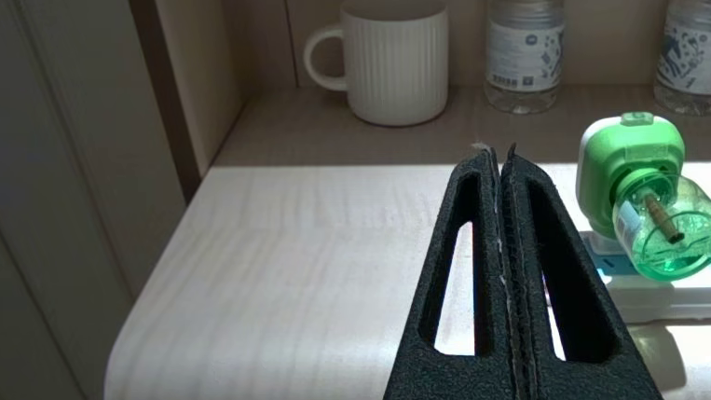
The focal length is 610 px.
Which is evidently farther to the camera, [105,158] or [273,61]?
[105,158]

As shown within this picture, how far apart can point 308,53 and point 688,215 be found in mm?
358

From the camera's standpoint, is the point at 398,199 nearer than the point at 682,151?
No

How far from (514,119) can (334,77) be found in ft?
0.539

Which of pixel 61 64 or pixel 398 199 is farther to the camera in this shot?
pixel 61 64

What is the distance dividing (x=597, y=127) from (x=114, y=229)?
0.686 meters

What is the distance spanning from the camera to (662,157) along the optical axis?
27.8 cm

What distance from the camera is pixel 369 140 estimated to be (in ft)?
1.702

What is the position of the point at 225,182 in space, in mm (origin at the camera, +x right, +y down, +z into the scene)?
(-97, -14, 481)

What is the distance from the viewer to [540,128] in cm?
51.1

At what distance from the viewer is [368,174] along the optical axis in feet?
1.556

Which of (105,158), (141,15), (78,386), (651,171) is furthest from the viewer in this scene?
(78,386)

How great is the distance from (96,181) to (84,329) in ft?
0.962

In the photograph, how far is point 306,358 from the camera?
33.8 centimetres

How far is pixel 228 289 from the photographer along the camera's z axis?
383 millimetres

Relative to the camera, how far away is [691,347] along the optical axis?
305 millimetres

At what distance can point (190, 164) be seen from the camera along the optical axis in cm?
48.4

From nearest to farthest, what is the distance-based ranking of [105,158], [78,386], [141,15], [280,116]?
1. [141,15]
2. [280,116]
3. [105,158]
4. [78,386]

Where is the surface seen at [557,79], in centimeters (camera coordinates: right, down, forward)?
(18.2, -10.9, 52.4)

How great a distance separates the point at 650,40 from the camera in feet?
1.782

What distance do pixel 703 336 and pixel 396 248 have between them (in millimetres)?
190

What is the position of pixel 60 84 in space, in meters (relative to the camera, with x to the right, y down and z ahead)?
(-0.314, -0.125, 0.701)

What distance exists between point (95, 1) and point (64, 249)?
1.192 feet
